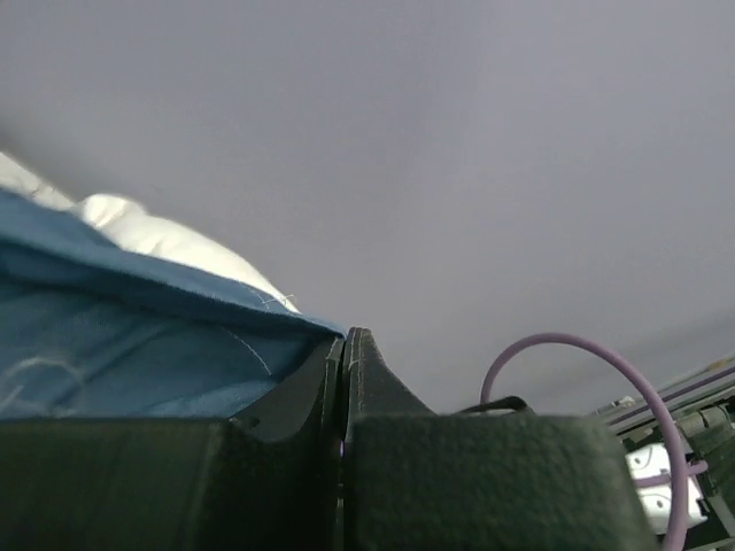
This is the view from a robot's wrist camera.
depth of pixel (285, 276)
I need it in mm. Approximately 703 millimeters.
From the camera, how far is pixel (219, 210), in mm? Estimated at 659 millimeters.
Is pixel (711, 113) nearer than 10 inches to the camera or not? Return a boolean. False
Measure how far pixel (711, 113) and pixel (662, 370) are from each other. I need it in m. Somewhere around 0.381 meters.
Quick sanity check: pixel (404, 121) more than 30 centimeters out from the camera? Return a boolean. True
